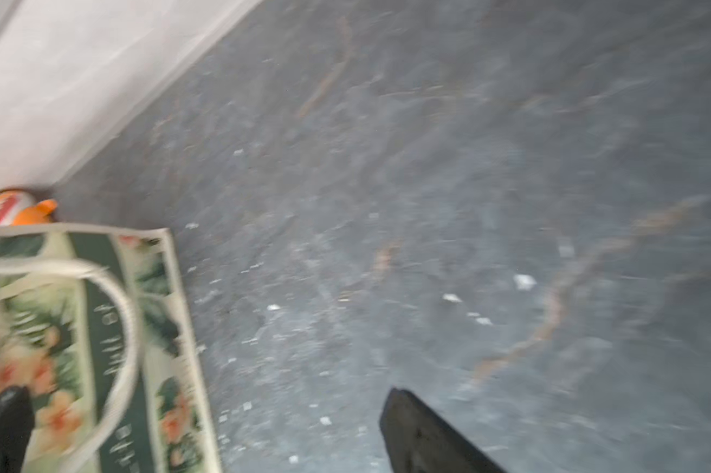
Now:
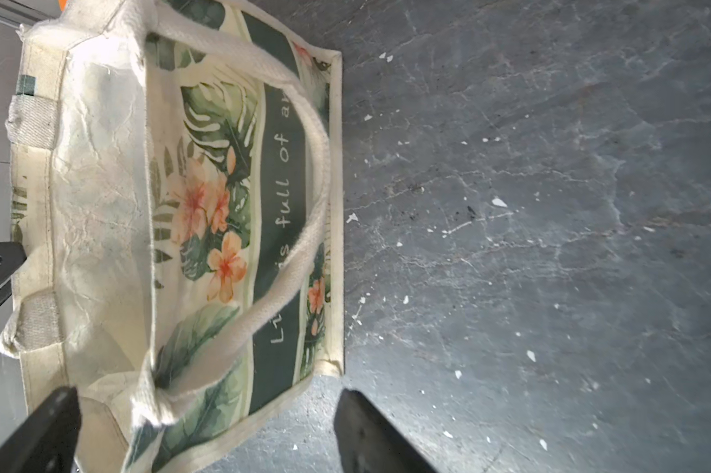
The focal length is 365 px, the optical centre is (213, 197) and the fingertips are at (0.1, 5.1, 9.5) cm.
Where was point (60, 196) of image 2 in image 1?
out of view
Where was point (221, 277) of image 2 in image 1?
[54, 430]
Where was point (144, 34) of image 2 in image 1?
out of view
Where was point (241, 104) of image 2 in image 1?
[57, 296]
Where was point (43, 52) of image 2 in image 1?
out of view
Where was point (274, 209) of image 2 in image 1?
[104, 362]
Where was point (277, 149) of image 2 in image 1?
[100, 316]
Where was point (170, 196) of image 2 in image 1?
out of view
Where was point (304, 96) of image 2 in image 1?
[108, 276]
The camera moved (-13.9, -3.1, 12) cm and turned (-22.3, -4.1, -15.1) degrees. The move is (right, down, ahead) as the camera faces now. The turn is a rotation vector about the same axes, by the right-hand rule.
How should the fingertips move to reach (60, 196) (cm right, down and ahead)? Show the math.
Same point in image 1: out of view, so can't triangulate
Depth ≈ 30.9 cm
Right of the camera = (x − centre x) × depth ÷ focal length = (60 − 213) × 30.9 ÷ 365 = -13.0 cm
Down from the camera = (y − centre y) × depth ÷ focal length = (196 − 197) × 30.9 ÷ 365 = -0.1 cm
Offset = (right, down, depth) − fingertips = (-13.0, -0.1, 30.9) − (0.1, 5.1, 9.5) = (-13.1, -5.2, 21.4) cm
Would the fingertips close on that exact spot? no
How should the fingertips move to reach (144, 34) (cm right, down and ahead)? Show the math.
Same point in image 1: out of view, so can't triangulate
Depth ≈ 16.1 cm
Right of the camera ≈ -3.0 cm
Down from the camera ≈ -6.7 cm
Offset = (right, down, depth) − fingertips = (-3.0, -6.7, 16.1) − (0.1, 5.1, 9.5) = (-3.1, -11.8, 6.6) cm
Would the fingertips close on that exact spot? no
